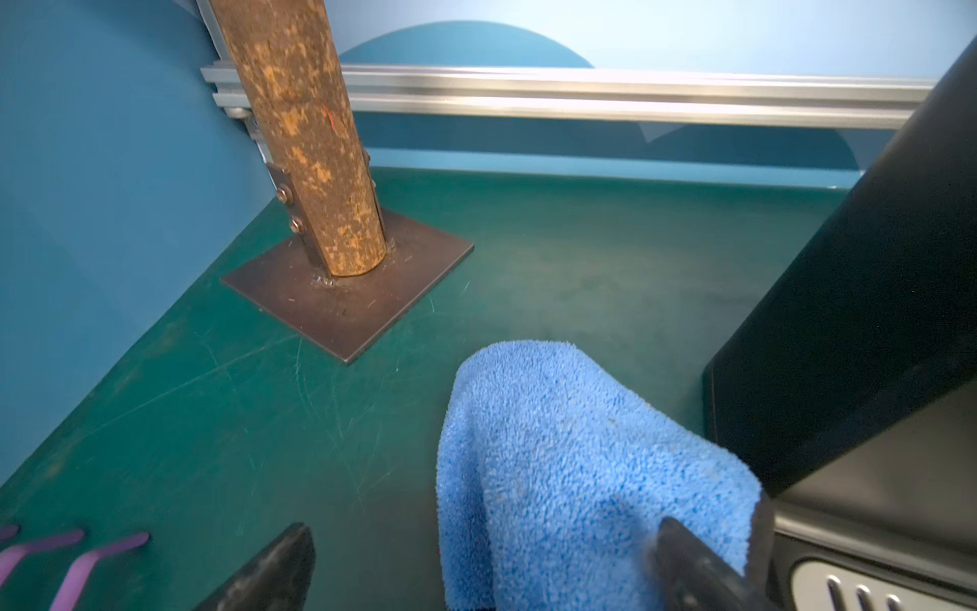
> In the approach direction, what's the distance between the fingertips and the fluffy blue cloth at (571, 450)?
The fluffy blue cloth at (571, 450) is 0.009 metres ahead.
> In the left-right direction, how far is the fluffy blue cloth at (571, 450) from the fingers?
About 0.025 metres to the right.
